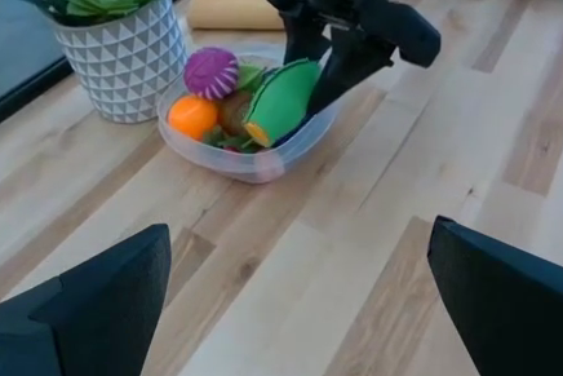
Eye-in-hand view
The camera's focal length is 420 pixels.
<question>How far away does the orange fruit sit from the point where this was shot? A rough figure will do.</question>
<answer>Around 42cm.</answer>
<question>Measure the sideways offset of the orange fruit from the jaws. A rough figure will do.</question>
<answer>For the orange fruit: 8cm to the left.</answer>
